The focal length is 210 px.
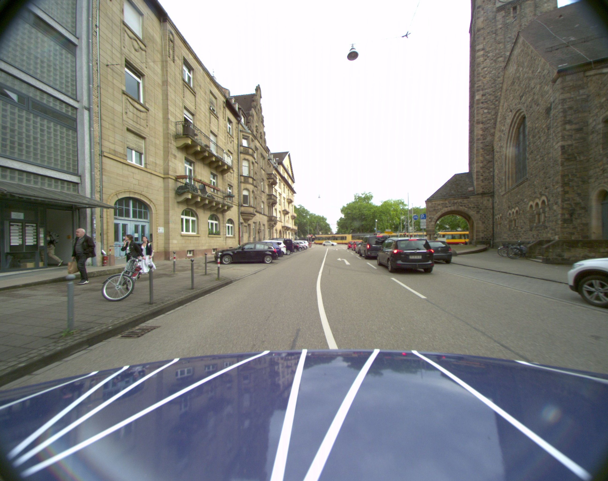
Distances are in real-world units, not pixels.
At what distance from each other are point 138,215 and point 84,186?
386cm

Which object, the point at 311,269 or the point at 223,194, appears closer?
the point at 311,269

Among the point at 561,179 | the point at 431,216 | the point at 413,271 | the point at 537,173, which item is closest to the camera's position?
the point at 413,271

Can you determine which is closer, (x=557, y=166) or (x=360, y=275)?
(x=360, y=275)

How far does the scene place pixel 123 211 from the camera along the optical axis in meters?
13.2

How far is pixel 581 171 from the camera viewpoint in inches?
459

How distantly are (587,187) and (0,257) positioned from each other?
27.4 metres

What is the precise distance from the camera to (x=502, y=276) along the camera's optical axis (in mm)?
9187

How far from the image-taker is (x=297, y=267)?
13.5m

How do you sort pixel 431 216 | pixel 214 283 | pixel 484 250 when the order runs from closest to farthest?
pixel 214 283
pixel 484 250
pixel 431 216

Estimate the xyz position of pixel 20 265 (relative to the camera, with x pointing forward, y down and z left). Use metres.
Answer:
(9.80, 1.02, 13.04)

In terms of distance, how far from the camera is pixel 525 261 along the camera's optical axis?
1308cm

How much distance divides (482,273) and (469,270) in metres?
0.83

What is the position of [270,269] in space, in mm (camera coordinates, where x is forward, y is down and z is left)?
(13207, 1607, 2154)

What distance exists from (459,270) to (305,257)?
12.6 m

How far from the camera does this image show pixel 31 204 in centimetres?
795

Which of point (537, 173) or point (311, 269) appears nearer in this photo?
point (311, 269)

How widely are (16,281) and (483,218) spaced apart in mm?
37085

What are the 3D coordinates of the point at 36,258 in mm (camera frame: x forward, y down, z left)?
(9724, 724, 12216)

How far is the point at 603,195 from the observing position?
10822 mm

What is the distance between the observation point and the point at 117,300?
18.5ft

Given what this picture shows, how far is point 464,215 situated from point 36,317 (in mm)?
40011

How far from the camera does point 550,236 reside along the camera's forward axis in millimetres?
12908
